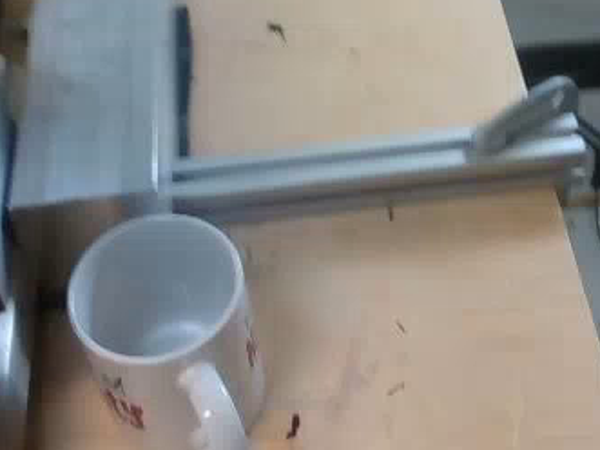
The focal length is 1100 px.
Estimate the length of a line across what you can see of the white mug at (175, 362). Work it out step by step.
Actual size ~ 7.6 cm
Opposite edges: (96, 379), (256, 345)
Size in the image = sqrt((256 - 96)**2 + (379 - 345)**2) = 164 px
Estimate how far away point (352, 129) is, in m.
0.70
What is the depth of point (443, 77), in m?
0.73
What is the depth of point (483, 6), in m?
0.78
